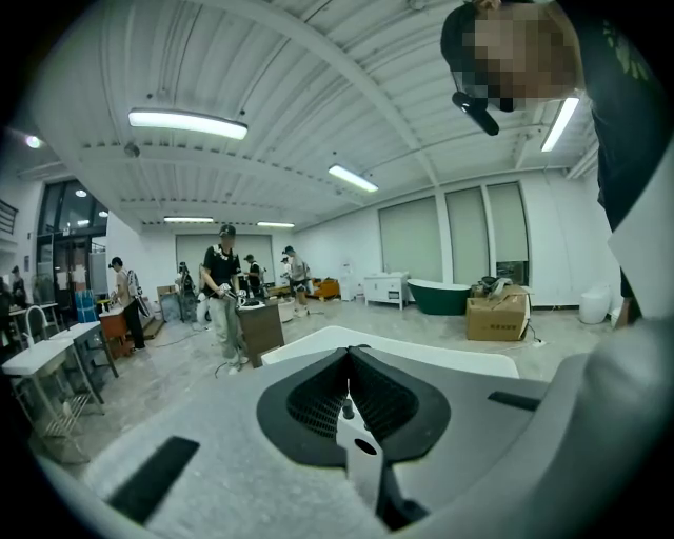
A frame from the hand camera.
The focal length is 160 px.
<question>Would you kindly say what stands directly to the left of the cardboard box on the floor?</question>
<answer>A dark green bathtub stands just to the left of the cardboard box.</answer>
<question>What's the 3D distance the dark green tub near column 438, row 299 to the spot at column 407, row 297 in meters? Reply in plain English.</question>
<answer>It's about 0.95 metres.</answer>
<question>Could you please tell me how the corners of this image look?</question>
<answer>The corners are dark, with the view fading to black around a rounded fisheye frame.</answer>
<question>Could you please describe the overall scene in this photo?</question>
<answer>The photo shows a large white-walled room with a ribbed ceiling and long bright lights, where several people in caps are standing, some of them beside tables or cabinets. Furniture and bathroom-style fixtures are spread around the room, and a dark gripper with ribbed fingers fills the lower foreground. Another person leans in at the upper right, with their face blurred out.</answer>
